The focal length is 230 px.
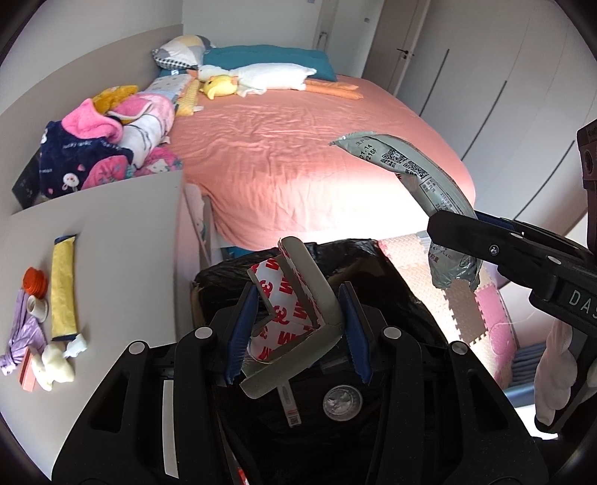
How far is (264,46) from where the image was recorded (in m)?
1.395

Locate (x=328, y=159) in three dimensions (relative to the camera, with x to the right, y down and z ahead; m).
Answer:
(0.116, -0.304, 0.868)

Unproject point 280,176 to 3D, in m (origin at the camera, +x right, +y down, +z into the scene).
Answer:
(-0.066, -0.211, 0.782)

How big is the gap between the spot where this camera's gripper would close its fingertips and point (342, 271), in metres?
0.327

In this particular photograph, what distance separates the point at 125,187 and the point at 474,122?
224.6 centimetres

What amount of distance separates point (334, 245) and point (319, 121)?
0.893 metres

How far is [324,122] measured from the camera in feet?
3.436

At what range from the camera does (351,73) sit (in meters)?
3.217

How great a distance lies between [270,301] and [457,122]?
2290mm

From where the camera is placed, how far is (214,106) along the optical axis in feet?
3.337

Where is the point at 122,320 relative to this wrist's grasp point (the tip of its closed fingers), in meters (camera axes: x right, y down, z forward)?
(-0.184, 0.053, 0.045)

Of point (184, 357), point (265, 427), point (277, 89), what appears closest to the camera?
point (184, 357)

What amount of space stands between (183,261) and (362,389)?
1.389ft

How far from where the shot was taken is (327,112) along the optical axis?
1124 millimetres

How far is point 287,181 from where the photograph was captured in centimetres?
78.8

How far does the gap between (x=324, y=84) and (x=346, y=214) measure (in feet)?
3.413

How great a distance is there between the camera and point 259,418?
13.56 inches

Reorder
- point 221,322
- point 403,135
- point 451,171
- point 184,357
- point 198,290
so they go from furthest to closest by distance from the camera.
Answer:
point 403,135 > point 451,171 > point 198,290 > point 221,322 > point 184,357

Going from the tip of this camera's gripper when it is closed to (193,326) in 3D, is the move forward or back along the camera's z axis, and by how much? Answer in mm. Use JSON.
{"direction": "forward", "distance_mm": 137}

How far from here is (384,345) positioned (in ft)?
0.230

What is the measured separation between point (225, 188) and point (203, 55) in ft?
4.512

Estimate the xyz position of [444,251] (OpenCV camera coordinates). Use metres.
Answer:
(0.081, 0.008, 0.110)

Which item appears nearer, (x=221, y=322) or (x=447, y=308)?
(x=221, y=322)

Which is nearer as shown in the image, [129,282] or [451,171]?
[129,282]

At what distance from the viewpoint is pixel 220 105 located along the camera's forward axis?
1029mm

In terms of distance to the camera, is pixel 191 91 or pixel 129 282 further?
pixel 191 91

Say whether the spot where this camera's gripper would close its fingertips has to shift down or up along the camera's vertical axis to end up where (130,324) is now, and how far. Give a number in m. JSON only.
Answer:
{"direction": "down", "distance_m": 0.055}
